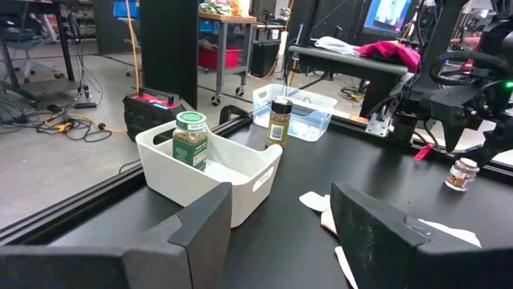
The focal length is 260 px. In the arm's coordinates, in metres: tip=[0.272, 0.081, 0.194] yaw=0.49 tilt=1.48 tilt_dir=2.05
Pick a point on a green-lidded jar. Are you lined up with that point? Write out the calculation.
Green-lidded jar: at (191, 138)
Going straight down, the gripper lands: below the image
Gap right in the image ≈ -0.099 m
Gap up in the image ≈ 0.266 m
Image right, in the arm's axes = (cos(yaw), sin(yaw)) = (cos(0.49), sin(0.49)) = (0.882, 0.471)
Image up, in the arm's axes = (-sin(yaw), cos(yaw)) = (-0.471, 0.882)
Move = gap right * image right + gap up * image up = -0.099 * (0.882, 0.471) + 0.266 * (-0.471, 0.882) = (-0.213, 0.188) m
Goal = tip + move = (0.272, 0.081) + (-0.213, 0.188) = (0.059, 0.269) m
Distance to move = sqrt((-0.213)^2 + 0.188^2) = 0.284 m
Lined up (within 0.02 m)? 0.284 >= 0.02, so no
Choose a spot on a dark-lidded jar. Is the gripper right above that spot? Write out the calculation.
Dark-lidded jar: at (279, 120)
Going straight down, the gripper lands: below the image
Gap right in the image ≈ 0.046 m
Gap up in the image ≈ 0.421 m
Image right, in the arm's axes = (cos(yaw), sin(yaw)) = (cos(0.49), sin(0.49)) = (0.882, 0.471)
Image up, in the arm's axes = (-sin(yaw), cos(yaw)) = (-0.471, 0.882)
Move = gap right * image right + gap up * image up = 0.046 * (0.882, 0.471) + 0.421 * (-0.471, 0.882) = (-0.158, 0.393) m
Goal = tip + move = (0.272, 0.081) + (-0.158, 0.393) = (0.114, 0.474) m
Distance to move = sqrt((-0.158)^2 + 0.393^2) = 0.424 m
Lined up (within 0.02 m)? 0.424 >= 0.02, so no
